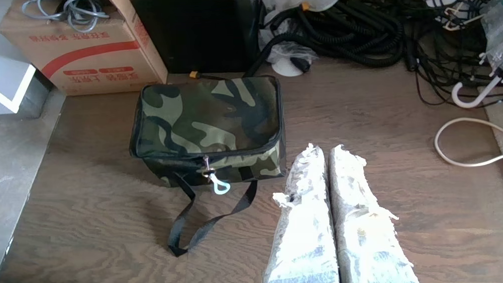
1. What is the true length of the camouflage lid at 205,117, not its size in pixels in centimetres?
30.9 centimeters.
2. what depth is the camouflage lid at 205,117 at
(Unit: centimetres)
67.7 centimeters.
